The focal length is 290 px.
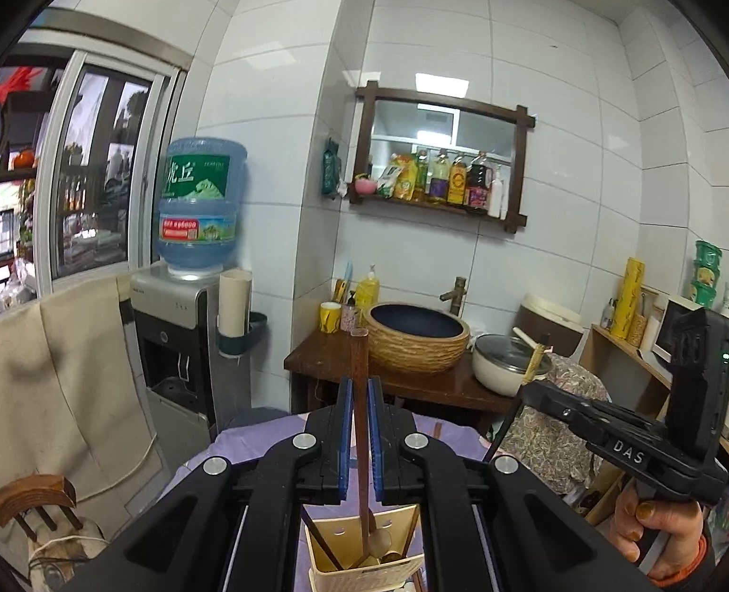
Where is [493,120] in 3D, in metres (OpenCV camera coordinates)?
(0.551, -0.762, 0.993)

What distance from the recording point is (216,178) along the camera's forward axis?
0.670 meters

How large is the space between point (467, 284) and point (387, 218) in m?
0.437

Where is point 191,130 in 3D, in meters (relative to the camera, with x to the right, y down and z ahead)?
(-0.642, -0.632, 0.814)

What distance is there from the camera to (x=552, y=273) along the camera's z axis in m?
1.096

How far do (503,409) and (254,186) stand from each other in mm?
1068

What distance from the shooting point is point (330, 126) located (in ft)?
2.932

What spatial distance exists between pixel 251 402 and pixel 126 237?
806 mm

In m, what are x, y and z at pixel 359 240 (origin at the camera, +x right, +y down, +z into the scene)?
(-0.022, -0.239, 1.233)

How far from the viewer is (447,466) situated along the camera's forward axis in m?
0.065

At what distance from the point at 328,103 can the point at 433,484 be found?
1042 mm

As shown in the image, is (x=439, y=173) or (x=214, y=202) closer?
(x=214, y=202)

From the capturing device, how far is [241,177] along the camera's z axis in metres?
0.772

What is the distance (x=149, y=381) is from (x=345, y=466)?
1057 millimetres

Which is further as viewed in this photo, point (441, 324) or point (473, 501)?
point (441, 324)

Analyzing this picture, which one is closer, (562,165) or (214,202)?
(214,202)

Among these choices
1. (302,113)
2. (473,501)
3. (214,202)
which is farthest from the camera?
(302,113)

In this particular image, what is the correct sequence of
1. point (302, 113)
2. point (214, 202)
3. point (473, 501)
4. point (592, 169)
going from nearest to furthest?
1. point (473, 501)
2. point (214, 202)
3. point (302, 113)
4. point (592, 169)

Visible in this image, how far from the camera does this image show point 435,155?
1.041 m

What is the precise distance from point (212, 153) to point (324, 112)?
1.292 ft

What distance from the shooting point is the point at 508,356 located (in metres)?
0.814

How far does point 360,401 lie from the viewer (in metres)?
0.111

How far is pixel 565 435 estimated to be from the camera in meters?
0.734
